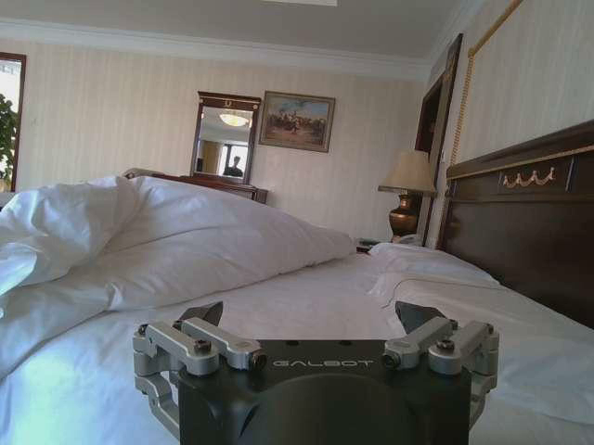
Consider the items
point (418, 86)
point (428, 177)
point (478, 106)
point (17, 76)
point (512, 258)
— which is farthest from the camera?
point (17, 76)

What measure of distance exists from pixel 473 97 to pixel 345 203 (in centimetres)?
200.5

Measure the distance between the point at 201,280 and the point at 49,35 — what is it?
5048 mm

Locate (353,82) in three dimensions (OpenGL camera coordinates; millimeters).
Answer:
(668, 1564, -3968)

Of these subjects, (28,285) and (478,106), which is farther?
(478,106)

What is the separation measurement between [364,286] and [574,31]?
1.136 m

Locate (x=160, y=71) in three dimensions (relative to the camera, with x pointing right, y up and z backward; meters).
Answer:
(-1.550, 1.800, -4.252)

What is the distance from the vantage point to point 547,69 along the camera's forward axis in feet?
4.496

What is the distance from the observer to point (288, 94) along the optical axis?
4063 millimetres

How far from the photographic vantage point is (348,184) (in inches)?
159.21

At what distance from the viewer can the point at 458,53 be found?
2.736 metres

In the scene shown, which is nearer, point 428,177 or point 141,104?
point 428,177

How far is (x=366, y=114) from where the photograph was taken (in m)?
3.972

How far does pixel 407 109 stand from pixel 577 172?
3.117 metres

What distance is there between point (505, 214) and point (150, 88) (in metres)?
4.110

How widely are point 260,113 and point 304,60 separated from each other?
759 millimetres

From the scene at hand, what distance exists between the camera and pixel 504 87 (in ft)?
5.720

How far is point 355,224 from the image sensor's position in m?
4.057

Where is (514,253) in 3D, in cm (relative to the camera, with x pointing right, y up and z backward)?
(81.1, -10.5, -131.5)

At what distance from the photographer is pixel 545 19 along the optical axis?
145.6 centimetres

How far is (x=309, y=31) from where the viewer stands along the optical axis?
3.558 meters

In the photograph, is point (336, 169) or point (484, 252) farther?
point (336, 169)

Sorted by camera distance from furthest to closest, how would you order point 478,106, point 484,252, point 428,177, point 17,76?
1. point 17,76
2. point 428,177
3. point 478,106
4. point 484,252
